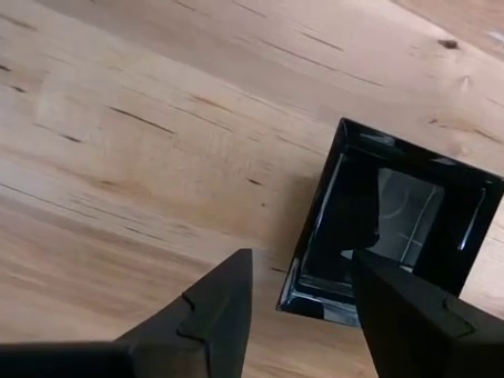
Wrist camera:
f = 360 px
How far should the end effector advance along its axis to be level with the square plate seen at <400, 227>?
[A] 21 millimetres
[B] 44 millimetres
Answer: [A]
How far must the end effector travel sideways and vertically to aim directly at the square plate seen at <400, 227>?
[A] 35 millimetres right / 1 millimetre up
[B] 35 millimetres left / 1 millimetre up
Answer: [A]
